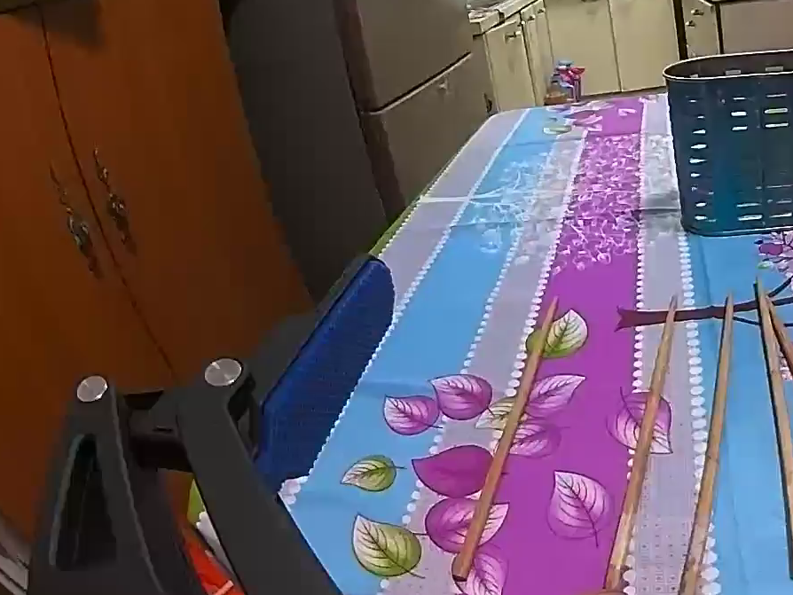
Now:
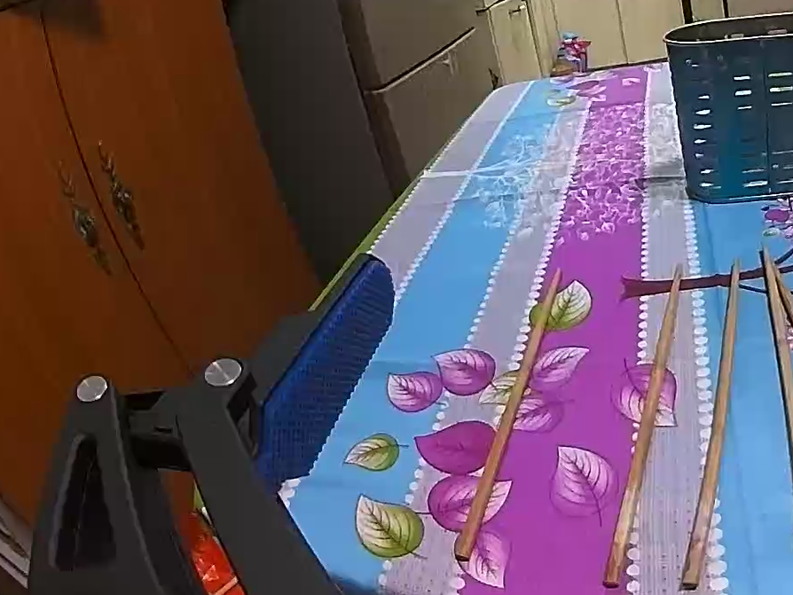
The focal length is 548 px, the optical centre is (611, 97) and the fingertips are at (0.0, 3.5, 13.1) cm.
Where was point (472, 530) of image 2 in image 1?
[469, 551]
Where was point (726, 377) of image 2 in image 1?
[720, 406]
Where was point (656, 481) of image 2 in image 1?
[652, 506]
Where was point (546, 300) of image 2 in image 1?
[543, 327]
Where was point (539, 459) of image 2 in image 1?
[536, 483]
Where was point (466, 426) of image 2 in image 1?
[463, 449]
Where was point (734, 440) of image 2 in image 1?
[727, 467]
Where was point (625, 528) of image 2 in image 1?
[621, 550]
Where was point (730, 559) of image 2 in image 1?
[724, 581]
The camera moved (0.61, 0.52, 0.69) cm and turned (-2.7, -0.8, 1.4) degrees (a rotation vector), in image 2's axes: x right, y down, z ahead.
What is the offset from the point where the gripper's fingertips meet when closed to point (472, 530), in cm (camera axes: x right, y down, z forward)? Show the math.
Same point in image 1: (469, 551)
Lens distortion: large, but it has little effect on this depth
Without the rotation = (469, 551) rotated by (2.7, 0.8, -1.4) degrees = (493, 511)
Disparity in x = 493 - 472 = 21 px
Pixels from centre = 493 - 611 = -118 px
Depth = (focal length * move right - pixels from centre * move ahead) / disparity = (548 * 0.61 - (-118) * 0.69) / 21 = (334.28 - (-81.42)) / 21 = 415.7 / 21 = 19.8 cm
Right of the camera: about -6.8 cm
Down from the camera: about 21.1 cm
Offset = (right, down, depth) - fingertips = (-6.8, 21.1, 19.8) - (0.0, 3.5, 13.1) = (-6.8, 17.6, 6.7) cm
Between the fingers? no
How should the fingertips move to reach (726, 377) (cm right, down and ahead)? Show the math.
Same point in image 1: (720, 406)
Lens distortion: too large to triangulate
Estimated depth: about 27.3 cm
Right of the camera: about 6.4 cm
Down from the camera: about 15.7 cm
Offset = (right, down, depth) - fingertips = (6.4, 15.7, 27.3) - (0.0, 3.5, 13.1) = (6.4, 12.2, 14.2) cm
Between the fingers? no
